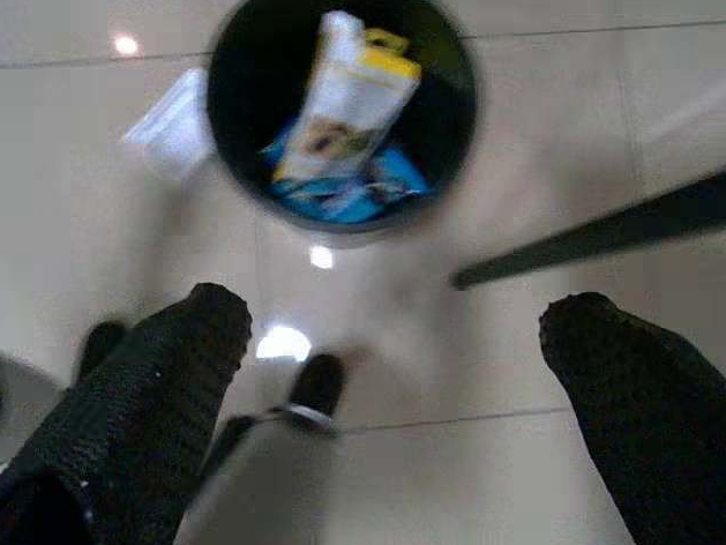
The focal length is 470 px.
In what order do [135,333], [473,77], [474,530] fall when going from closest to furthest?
[135,333]
[473,77]
[474,530]

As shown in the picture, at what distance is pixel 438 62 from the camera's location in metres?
0.464

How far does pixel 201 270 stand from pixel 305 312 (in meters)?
0.153

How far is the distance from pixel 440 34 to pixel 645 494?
17.62 inches

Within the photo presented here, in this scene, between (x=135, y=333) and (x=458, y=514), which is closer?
(x=135, y=333)

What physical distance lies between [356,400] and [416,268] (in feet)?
0.650

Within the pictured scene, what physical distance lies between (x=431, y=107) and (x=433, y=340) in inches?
11.97

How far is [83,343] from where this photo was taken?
24.69 inches

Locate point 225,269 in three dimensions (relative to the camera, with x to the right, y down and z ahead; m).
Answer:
(-0.189, -0.004, 0.633)

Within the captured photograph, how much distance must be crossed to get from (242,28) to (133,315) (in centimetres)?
40.7

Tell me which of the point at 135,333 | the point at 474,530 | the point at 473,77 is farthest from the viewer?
the point at 474,530

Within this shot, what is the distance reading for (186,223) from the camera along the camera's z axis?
24.99 inches

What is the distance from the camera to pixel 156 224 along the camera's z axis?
63.3 centimetres

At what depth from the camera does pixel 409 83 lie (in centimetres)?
50.1

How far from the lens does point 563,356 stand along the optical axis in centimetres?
9.5

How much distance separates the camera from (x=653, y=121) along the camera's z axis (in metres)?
0.666

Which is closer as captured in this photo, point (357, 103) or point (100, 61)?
point (357, 103)

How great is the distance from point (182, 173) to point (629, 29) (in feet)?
2.239

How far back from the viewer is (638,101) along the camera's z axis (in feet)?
2.192

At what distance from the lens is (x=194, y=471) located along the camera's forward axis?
0.251ft

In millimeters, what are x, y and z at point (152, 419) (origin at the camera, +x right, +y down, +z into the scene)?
(-30, 21, 65)

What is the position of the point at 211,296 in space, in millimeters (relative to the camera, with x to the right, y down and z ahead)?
(-31, 5, 94)
